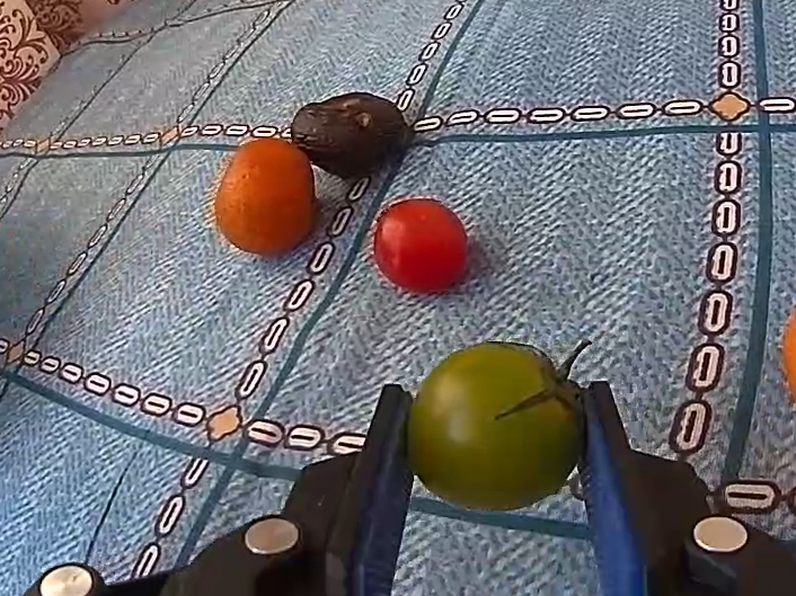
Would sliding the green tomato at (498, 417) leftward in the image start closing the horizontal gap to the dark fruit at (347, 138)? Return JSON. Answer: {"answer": "yes"}
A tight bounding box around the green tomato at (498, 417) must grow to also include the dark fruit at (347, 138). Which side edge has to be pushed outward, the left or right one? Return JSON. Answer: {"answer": "left"}
